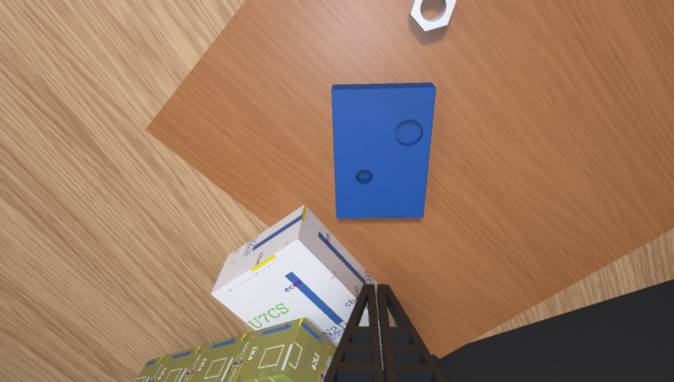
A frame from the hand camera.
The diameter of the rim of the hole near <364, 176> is 1 cm.
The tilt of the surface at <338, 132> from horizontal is 0°.
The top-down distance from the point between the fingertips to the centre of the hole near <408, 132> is 3 cm.
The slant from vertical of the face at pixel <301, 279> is 90°.
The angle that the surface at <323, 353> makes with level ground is 75°.
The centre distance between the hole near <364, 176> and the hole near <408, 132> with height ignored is 4 cm.
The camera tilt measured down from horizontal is 61°.
